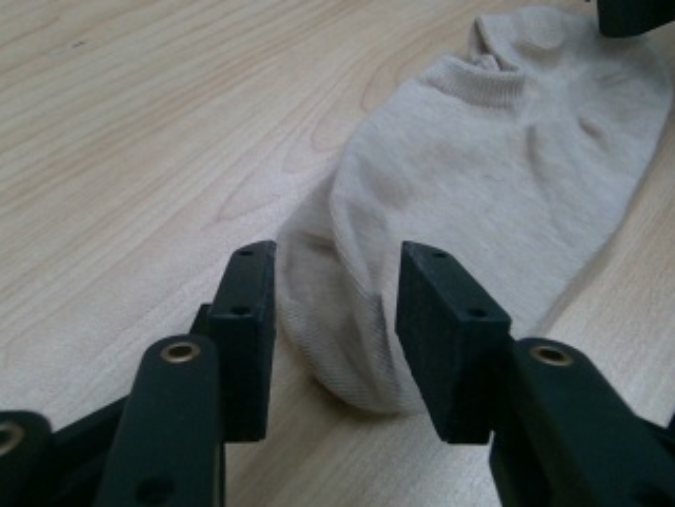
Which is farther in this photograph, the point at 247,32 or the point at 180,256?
the point at 247,32

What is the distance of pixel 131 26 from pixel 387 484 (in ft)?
0.67

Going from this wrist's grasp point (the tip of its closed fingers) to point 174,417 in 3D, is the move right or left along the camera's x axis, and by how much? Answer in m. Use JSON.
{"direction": "left", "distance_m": 0.019}

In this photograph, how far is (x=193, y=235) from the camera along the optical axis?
5.85 inches

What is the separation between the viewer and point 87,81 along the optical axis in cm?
17.5

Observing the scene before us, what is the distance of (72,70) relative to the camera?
176 millimetres

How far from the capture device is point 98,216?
0.15 meters

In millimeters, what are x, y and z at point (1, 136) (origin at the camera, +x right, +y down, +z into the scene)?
(-124, -43, 156)

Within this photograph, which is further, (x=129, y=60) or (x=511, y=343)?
(x=129, y=60)

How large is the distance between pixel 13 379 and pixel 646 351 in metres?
0.19

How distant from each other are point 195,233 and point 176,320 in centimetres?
3.1

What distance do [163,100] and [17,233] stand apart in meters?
0.07

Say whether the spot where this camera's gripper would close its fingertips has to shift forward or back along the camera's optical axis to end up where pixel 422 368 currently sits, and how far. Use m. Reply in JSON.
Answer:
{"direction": "back", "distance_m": 0.026}

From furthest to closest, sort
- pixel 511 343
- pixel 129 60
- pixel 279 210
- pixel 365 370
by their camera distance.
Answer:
1. pixel 129 60
2. pixel 279 210
3. pixel 365 370
4. pixel 511 343

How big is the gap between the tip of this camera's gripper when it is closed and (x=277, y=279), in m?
0.02

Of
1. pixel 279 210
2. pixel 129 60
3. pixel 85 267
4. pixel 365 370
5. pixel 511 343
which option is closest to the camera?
pixel 511 343

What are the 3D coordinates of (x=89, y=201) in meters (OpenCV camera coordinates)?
(-0.085, -0.018, 0.149)

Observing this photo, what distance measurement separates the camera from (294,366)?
133 mm

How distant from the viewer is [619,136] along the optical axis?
0.19 m

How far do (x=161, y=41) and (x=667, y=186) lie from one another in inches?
8.44

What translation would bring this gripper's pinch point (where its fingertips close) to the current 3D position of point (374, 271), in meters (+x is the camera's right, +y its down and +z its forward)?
(0.011, -0.003, 0.011)

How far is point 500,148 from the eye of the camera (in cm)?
17.1

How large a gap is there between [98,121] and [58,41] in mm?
52

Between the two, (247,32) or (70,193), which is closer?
(70,193)

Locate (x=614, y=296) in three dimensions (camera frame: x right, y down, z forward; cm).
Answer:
(9.2, 1.4, 16.1)

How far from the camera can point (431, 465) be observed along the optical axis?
126mm

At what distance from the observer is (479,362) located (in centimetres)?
7.5
